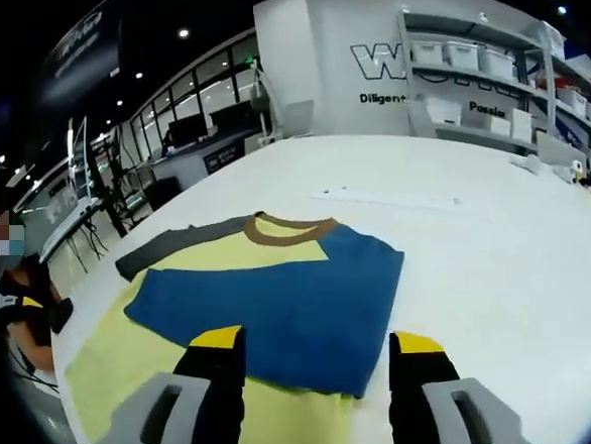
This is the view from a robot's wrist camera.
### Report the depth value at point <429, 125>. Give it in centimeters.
110.2

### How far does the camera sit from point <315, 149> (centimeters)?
70.8

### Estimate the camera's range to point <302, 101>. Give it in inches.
82.5

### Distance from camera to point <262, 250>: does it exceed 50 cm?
no

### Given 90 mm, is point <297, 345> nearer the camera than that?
no

